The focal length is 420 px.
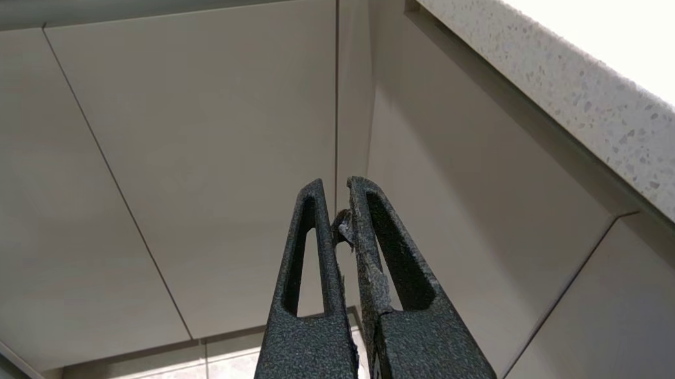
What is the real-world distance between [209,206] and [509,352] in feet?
1.509

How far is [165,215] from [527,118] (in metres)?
0.529

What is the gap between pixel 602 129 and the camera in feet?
0.659

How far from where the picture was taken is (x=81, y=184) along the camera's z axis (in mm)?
548

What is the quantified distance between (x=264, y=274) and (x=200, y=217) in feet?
0.652

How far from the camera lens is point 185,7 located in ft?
1.449

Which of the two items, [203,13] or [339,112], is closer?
[203,13]

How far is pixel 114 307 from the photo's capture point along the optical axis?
2.418 feet

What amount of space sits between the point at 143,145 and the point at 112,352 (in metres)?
0.542

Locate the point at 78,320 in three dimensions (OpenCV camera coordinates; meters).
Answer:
(-0.485, 0.245, 0.735)

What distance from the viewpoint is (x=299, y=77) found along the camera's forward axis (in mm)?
535

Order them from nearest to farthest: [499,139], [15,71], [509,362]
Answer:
[499,139] < [509,362] < [15,71]

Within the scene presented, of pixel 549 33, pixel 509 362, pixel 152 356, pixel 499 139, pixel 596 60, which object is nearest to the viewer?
pixel 596 60

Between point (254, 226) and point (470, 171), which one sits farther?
point (254, 226)

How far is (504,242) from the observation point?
333mm

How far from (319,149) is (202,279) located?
1.124 ft

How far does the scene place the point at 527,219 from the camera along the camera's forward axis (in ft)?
0.989

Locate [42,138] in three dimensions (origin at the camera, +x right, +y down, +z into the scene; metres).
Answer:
(-0.366, -0.064, 0.491)

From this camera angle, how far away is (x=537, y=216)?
0.290 m

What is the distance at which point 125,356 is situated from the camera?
931mm

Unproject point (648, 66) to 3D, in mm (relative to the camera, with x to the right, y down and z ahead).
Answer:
(135, -53, 190)

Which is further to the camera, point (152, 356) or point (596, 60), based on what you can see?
point (152, 356)

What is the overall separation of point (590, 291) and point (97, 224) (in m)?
0.619
